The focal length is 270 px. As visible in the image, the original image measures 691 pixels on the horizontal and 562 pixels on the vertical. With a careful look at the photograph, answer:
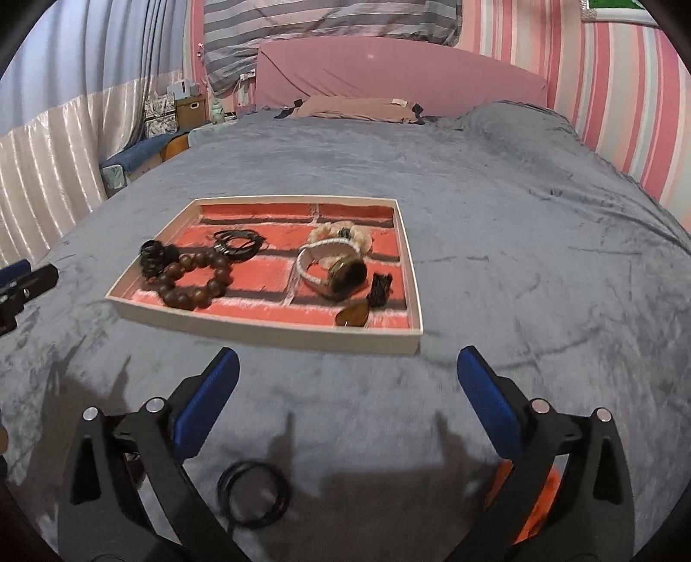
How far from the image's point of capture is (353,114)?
1238 mm

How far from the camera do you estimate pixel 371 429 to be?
0.560ft

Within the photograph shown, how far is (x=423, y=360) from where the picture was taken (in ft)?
0.71

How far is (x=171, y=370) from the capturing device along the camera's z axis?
19.2 cm

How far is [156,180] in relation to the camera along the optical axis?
575 mm

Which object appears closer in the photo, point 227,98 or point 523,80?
point 523,80

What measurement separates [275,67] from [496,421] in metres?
1.99

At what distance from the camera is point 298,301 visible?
266 millimetres

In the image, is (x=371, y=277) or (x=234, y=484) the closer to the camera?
(x=234, y=484)

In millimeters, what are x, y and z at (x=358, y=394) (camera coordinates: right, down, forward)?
(10, 92, 192)

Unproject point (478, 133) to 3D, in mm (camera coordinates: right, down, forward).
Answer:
(648, -689, 1051)

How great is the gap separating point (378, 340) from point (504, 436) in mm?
144

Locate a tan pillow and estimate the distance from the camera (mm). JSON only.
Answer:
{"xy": [354, 108], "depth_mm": 1285}

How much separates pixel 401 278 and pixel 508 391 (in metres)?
0.23

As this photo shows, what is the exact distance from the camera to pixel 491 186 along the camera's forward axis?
554 mm

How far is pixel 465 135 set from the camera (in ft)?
3.55

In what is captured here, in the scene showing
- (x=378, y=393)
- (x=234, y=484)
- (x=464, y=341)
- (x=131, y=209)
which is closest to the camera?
(x=234, y=484)

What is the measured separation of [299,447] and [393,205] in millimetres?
333

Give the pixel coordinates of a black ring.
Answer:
[254, 493]

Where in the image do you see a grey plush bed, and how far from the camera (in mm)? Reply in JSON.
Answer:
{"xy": [497, 208], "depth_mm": 464}

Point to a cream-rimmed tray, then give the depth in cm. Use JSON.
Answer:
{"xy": [268, 331], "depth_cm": 20.4}
